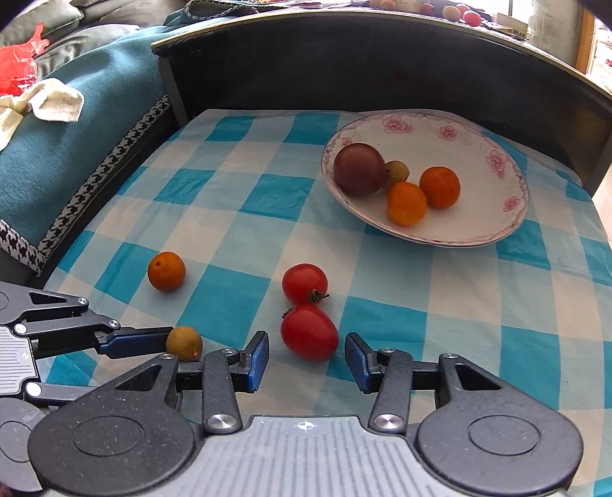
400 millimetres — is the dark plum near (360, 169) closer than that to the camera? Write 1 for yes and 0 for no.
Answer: 1
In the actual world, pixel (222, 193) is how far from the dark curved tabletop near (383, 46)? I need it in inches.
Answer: About 8.8 inches, straight-line.
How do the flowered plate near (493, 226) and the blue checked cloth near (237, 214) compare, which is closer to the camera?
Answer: Going with the flowered plate.
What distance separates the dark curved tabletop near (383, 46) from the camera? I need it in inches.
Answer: Close to 8.4 inches.
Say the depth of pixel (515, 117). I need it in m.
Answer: Looks like 0.215 metres.
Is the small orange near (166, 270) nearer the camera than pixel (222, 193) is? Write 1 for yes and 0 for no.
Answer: 1
